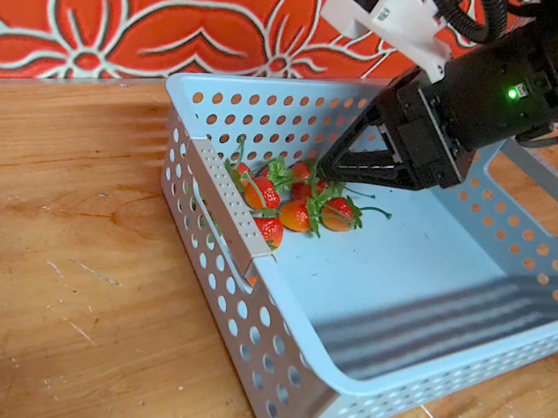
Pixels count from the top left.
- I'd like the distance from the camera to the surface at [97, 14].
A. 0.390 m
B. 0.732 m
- A
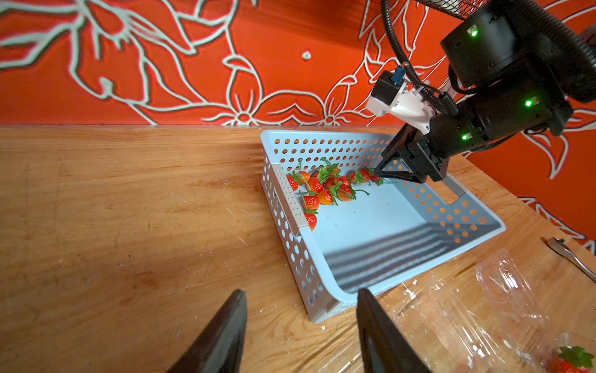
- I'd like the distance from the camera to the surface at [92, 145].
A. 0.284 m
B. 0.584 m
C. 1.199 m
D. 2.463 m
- A
